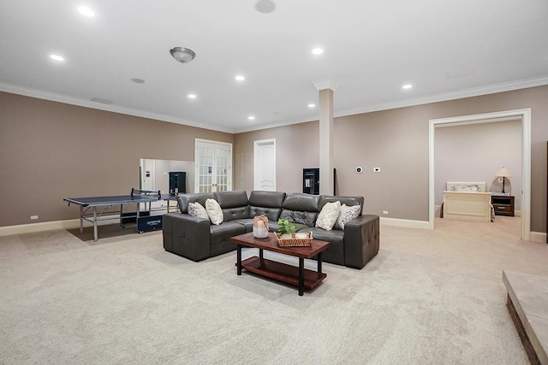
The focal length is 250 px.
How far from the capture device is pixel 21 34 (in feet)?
9.78

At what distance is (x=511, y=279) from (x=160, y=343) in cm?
293

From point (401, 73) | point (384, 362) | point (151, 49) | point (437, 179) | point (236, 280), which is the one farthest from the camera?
point (437, 179)

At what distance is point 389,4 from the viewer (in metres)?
2.49

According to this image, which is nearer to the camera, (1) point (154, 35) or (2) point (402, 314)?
(2) point (402, 314)

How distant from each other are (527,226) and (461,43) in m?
3.62

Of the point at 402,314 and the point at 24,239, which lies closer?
the point at 402,314

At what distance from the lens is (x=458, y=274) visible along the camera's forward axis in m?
2.95

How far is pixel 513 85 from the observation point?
450cm

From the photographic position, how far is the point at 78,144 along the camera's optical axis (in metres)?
5.52

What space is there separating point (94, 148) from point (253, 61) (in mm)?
4476

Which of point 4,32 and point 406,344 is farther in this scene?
point 4,32

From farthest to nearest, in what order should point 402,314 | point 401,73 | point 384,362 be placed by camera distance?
point 401,73
point 402,314
point 384,362

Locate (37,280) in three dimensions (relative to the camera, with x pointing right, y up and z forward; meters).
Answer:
(-2.65, -1.10, 2.77)

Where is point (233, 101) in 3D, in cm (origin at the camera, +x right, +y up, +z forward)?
(-94, 188, 571)

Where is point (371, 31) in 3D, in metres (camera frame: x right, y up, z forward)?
(1.16, 1.80, 2.94)

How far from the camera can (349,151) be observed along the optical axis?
252 inches

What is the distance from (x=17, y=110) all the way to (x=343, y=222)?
645 cm

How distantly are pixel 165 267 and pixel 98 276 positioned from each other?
73cm

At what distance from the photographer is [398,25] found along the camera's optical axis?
111 inches

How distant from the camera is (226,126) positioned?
8.56 metres

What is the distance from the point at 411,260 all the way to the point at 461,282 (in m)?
0.75

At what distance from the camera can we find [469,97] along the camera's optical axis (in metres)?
4.93
